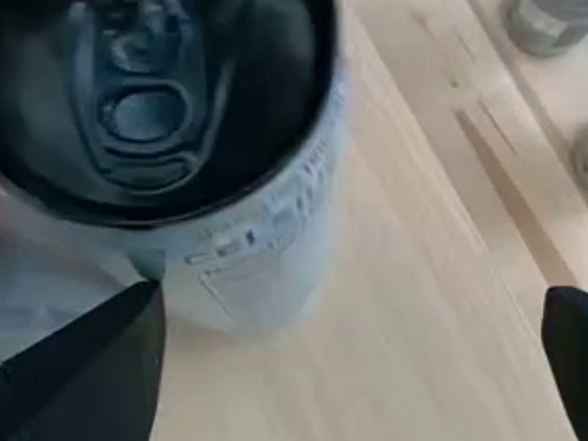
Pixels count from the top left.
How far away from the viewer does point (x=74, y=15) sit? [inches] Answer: 4 in
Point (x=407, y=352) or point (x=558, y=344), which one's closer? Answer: point (x=558, y=344)
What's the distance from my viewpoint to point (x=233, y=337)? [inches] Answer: 9 in
